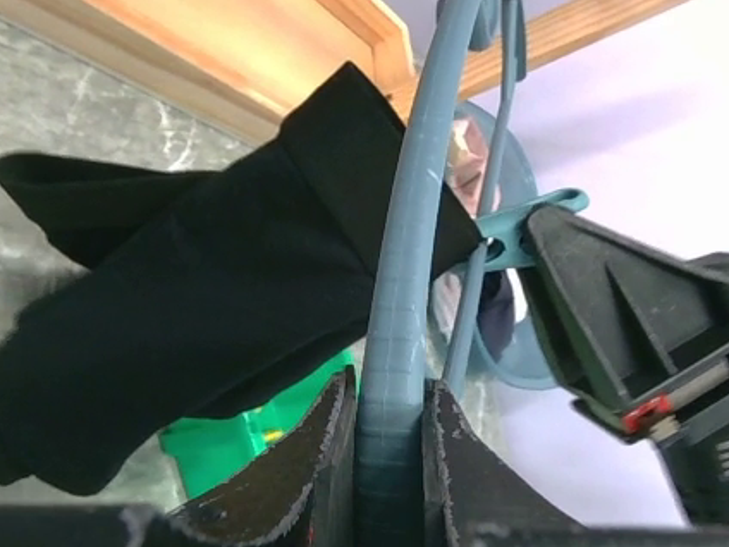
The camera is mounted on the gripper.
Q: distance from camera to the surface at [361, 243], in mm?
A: About 236 millimetres
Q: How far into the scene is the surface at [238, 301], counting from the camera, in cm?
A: About 26.8 centimetres
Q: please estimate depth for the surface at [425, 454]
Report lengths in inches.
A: About 3.9 inches
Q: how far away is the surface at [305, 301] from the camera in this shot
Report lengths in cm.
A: About 26.1 centimetres
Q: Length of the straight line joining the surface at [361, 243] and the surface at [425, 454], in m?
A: About 0.142 metres
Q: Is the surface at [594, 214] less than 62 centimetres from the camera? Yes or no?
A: No
